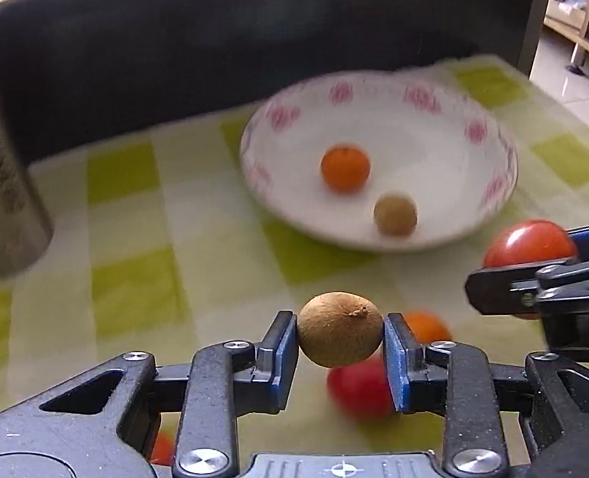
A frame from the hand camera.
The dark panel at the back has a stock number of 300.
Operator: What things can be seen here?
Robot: Plate, small round fruits, checked tablecloth, two grippers
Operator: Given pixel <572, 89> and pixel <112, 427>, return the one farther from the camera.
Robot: Pixel <572, 89>.
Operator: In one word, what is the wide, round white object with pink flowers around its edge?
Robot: Plate
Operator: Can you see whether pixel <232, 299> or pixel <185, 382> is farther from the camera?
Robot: Pixel <232, 299>.
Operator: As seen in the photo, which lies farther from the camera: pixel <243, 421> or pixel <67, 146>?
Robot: Pixel <67, 146>.
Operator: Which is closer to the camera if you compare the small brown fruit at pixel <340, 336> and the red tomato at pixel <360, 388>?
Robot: The small brown fruit.
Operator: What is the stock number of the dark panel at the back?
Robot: The dark panel's stock number is 300.
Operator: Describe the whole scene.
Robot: A gripper in the foreground holds a small round brown fruit above a table with a green and white checked cloth. Behind it, a white dish with pink flowers holds one orange item and one brown item. On the right, another gripper holds a shiny red item, and more red and orange items lie blurred below.
